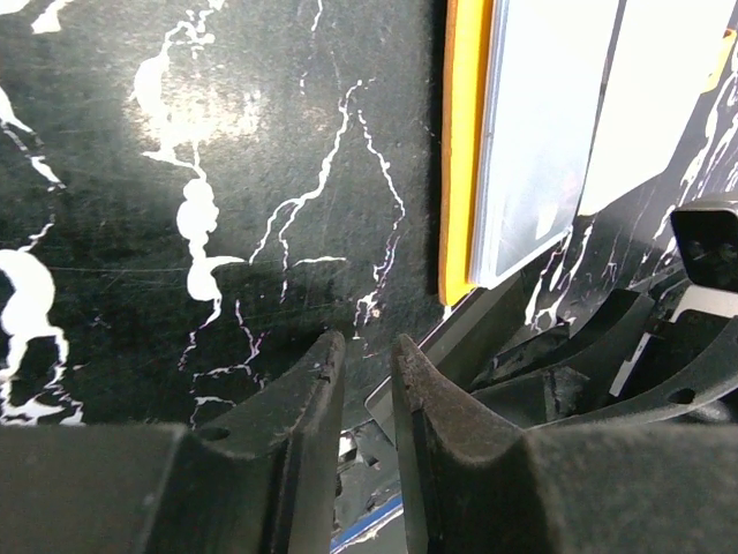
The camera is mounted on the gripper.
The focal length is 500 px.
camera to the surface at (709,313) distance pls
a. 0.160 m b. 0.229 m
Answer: b
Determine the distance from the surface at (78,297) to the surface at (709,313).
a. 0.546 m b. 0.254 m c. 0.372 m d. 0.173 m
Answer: b
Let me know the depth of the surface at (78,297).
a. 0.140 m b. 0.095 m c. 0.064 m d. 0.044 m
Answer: b
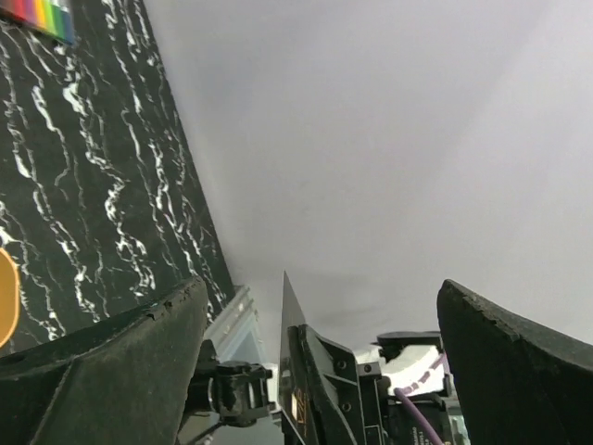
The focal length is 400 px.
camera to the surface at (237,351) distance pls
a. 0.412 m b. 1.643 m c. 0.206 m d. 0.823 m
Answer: d
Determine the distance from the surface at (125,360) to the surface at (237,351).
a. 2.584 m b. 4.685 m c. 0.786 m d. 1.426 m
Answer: c
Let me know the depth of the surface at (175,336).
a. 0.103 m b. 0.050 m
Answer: a
